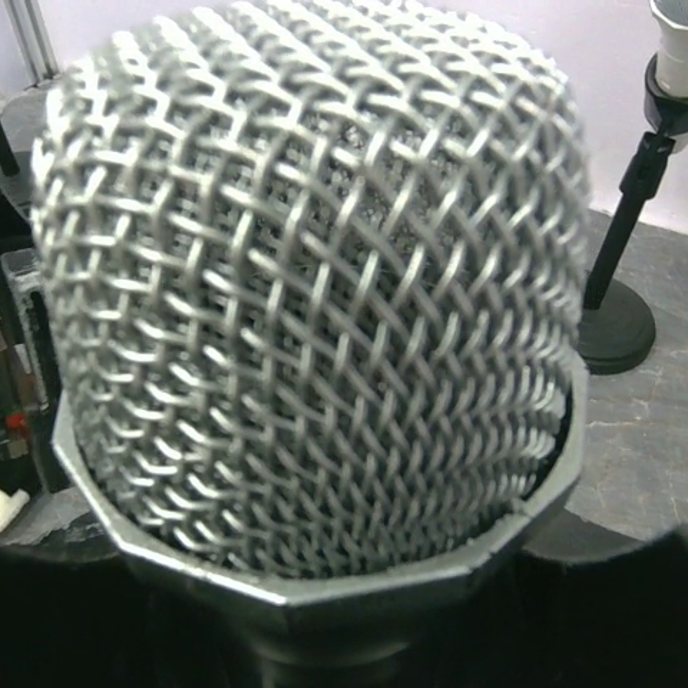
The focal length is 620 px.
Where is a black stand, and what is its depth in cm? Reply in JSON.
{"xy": [617, 333], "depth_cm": 48.0}
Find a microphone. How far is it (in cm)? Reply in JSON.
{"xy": [308, 158], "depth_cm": 4.8}
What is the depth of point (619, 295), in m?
0.505
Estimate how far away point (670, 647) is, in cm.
3.5
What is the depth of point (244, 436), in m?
0.052
